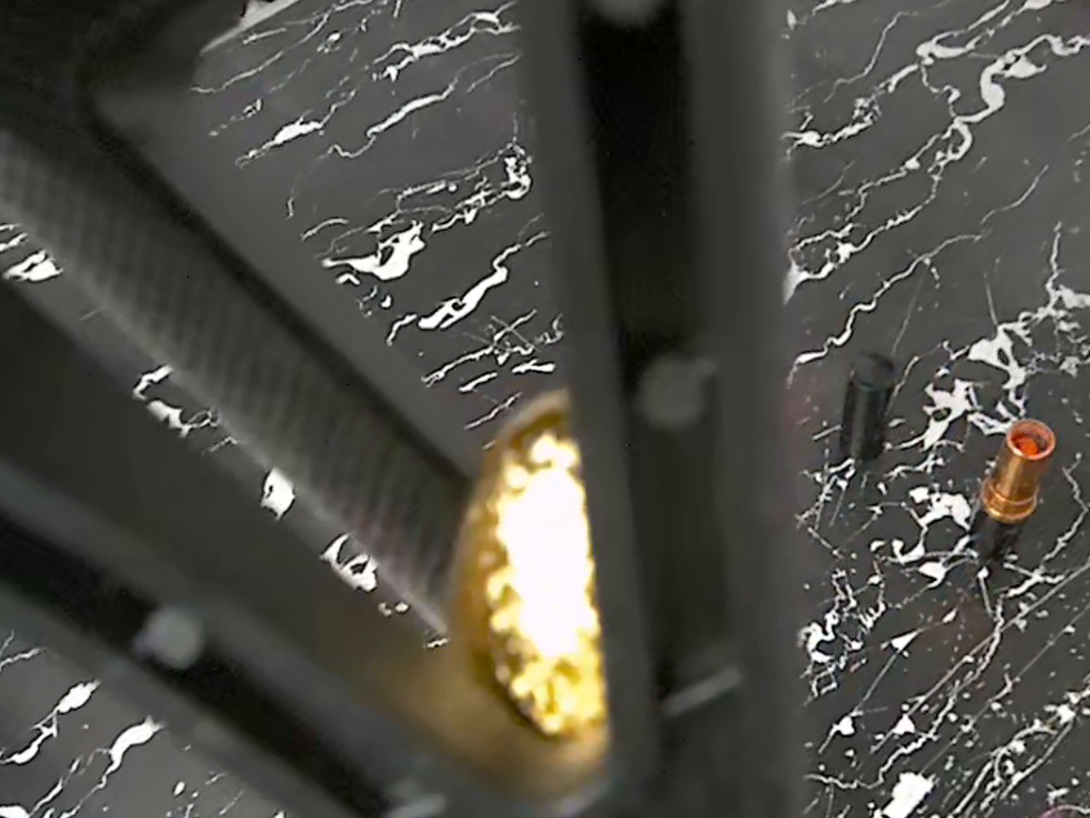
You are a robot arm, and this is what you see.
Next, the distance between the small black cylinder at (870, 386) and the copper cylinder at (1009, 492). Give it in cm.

around 8.8 centimeters

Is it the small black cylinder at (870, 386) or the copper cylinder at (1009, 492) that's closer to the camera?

the copper cylinder

